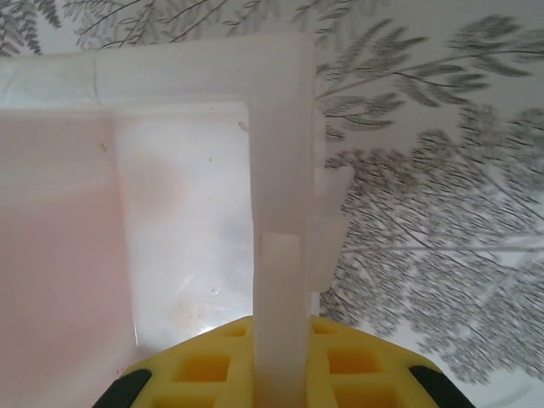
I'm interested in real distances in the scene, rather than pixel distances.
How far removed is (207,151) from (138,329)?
0.346 ft

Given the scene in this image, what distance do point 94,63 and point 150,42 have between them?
0.280 ft

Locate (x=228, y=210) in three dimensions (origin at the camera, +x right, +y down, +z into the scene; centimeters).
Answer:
(-2.0, 0.3, 14.7)

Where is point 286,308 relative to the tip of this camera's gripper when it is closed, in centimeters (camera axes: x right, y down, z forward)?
(0.1, -1.5, -2.8)

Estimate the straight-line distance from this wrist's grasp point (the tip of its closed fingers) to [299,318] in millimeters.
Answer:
32

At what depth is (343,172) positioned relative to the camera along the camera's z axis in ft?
0.43

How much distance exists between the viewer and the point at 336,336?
7.5 cm

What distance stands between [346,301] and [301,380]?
0.274ft

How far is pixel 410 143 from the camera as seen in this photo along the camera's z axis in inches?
4.78

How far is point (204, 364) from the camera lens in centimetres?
7.0

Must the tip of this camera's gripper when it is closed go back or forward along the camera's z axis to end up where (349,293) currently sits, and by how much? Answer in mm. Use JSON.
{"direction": "forward", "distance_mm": 47}

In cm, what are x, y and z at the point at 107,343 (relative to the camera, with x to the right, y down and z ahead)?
(-8.5, 7.2, 16.8)

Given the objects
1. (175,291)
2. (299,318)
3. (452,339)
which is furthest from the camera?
(175,291)

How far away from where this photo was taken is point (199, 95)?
0.06m

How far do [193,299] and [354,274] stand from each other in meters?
0.08

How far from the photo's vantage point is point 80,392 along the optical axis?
0.16 m

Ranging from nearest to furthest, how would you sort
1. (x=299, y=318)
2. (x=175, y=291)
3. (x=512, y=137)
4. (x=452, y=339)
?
(x=299, y=318)
(x=512, y=137)
(x=452, y=339)
(x=175, y=291)

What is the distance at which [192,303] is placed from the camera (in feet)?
0.54

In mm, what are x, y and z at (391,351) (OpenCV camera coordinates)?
(24, 30, 68)

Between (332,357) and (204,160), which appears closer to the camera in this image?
(332,357)

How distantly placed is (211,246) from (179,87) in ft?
0.33

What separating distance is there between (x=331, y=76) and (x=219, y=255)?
0.09 m

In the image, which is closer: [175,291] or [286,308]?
[286,308]

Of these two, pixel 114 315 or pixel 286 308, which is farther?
pixel 114 315

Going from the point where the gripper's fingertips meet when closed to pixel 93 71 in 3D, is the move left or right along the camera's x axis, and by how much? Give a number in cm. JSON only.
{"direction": "left", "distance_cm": 4.0}

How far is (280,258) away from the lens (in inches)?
2.47

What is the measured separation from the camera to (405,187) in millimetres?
125
